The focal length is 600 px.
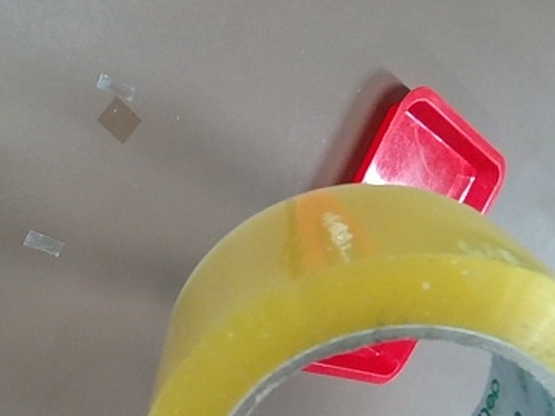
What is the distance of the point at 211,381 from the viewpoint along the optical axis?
11.0 centimetres

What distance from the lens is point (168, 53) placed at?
0.475m

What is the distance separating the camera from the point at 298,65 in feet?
1.860

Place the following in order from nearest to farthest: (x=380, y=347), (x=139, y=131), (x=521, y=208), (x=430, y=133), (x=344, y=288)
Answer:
(x=344, y=288) < (x=139, y=131) < (x=430, y=133) < (x=380, y=347) < (x=521, y=208)

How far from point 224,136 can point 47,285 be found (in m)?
0.200

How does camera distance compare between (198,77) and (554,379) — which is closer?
(554,379)

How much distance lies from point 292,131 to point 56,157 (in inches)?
9.29

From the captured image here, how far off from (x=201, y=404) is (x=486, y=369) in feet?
3.511

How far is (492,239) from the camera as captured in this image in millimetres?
120

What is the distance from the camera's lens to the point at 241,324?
10.7 centimetres

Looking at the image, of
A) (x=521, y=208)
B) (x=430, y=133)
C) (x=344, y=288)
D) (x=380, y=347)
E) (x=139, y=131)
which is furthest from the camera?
(x=521, y=208)

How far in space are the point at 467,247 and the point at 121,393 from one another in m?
0.511

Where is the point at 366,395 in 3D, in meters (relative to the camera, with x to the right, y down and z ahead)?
(0.125, 0.266, 0.841)

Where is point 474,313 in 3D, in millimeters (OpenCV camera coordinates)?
(35, 19, 110)

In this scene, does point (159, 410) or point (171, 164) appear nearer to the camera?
point (159, 410)

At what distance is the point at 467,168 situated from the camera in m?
0.821

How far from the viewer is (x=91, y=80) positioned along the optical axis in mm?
440

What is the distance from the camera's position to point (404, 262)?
106 mm

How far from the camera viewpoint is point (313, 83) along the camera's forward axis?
0.588 meters

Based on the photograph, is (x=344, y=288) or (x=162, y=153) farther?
(x=162, y=153)

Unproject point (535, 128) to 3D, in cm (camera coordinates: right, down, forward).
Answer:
(36.6, -11.1, 90.0)

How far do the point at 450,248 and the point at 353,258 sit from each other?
17mm

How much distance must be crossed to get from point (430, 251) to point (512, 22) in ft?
2.447
